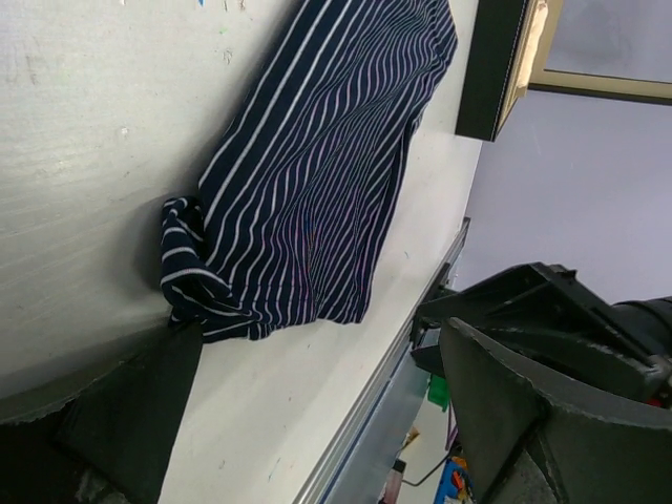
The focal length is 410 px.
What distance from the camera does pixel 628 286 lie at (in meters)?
0.833

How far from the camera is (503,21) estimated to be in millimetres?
417

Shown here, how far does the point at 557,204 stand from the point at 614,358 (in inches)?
28.45

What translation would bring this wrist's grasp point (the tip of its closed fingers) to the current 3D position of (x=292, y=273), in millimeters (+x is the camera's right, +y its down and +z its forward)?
(-13, -17, 28)

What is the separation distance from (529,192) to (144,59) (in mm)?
866

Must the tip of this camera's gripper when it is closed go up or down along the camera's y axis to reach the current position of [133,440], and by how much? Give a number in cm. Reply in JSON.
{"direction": "down", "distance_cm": 2.1}

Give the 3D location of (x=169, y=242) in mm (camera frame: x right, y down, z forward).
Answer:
(-47, -4, 111)

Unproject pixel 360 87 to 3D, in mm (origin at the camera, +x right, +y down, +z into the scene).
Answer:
(8, -79, 193)

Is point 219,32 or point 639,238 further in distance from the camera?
point 639,238

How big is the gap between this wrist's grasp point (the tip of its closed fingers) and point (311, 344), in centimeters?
12.9

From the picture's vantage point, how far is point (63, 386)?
0.083m

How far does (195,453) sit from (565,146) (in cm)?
83.3

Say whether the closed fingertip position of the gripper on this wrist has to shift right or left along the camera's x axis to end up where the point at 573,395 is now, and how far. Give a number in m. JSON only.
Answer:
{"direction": "right", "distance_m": 0.053}

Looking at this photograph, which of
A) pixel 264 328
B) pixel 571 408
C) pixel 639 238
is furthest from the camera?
pixel 639 238

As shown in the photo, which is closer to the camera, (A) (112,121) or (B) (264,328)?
(A) (112,121)

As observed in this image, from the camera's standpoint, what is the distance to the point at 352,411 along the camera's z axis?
17.08 inches

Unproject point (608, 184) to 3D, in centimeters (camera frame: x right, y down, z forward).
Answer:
(51.0, -13.6, 77.7)

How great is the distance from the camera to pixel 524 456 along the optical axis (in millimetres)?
82

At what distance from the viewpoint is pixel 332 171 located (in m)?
0.206

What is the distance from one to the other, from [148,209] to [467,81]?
0.440m

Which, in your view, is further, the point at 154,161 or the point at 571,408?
the point at 154,161

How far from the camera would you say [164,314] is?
137 millimetres

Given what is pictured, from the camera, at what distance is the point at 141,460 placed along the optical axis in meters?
0.102

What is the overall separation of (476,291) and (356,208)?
9.5 centimetres

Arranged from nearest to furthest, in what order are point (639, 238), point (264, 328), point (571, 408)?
point (571, 408)
point (264, 328)
point (639, 238)

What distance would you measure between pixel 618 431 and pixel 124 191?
119mm

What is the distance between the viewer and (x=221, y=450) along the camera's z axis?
201 millimetres
